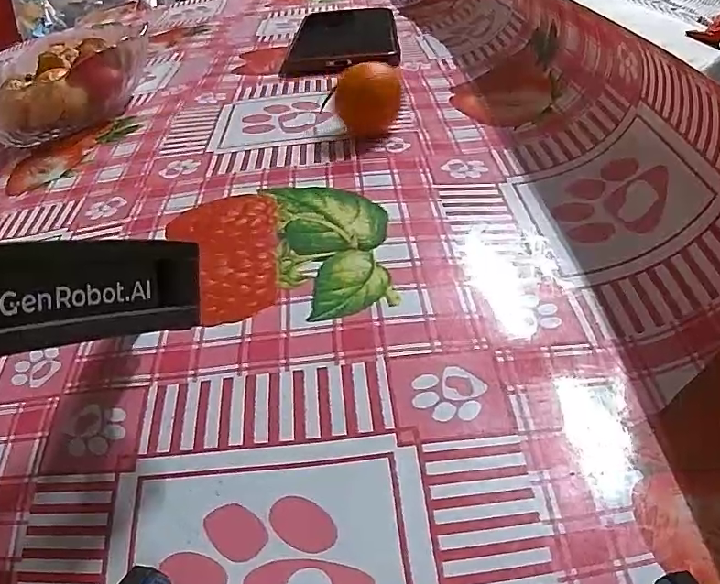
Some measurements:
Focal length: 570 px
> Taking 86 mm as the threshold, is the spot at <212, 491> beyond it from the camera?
Yes
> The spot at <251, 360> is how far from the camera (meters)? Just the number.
0.157
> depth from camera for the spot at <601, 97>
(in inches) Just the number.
8.8
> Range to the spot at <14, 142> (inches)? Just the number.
11.8
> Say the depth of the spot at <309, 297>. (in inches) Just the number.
6.9
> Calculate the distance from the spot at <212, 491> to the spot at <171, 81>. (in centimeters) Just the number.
32.3
